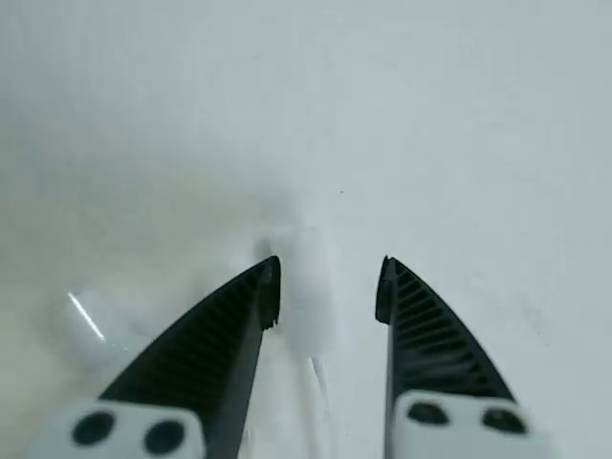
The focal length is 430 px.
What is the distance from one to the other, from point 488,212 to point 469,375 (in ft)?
0.375

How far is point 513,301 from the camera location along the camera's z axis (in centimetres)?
18.8

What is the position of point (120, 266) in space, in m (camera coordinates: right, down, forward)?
(-0.067, 0.013, 0.151)

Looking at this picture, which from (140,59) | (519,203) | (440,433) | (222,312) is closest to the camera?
(440,433)

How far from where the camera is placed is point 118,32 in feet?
0.507

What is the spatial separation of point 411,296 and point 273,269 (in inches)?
1.69

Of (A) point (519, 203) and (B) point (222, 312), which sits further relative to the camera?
(A) point (519, 203)

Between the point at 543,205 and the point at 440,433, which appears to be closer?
the point at 440,433

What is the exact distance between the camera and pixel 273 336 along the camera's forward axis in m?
0.161

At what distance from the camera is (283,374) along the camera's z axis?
160 millimetres

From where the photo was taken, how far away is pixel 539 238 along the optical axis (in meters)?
0.193

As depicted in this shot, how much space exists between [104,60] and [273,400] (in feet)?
0.447

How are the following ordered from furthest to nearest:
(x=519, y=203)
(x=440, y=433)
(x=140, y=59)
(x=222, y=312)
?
1. (x=519, y=203)
2. (x=140, y=59)
3. (x=222, y=312)
4. (x=440, y=433)

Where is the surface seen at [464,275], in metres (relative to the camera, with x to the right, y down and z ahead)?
(0.064, 0.019, 0.183)

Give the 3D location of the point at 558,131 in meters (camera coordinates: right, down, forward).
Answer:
(0.112, -0.045, 0.198)

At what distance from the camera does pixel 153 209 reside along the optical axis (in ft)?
0.506

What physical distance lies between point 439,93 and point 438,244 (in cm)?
6.4

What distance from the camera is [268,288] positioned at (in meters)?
0.126

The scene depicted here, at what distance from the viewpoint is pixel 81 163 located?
0.150 metres

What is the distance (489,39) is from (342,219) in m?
0.105

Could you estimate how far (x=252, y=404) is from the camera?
0.517ft

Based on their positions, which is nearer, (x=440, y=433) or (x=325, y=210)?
(x=440, y=433)

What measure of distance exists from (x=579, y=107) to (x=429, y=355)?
16.8 centimetres
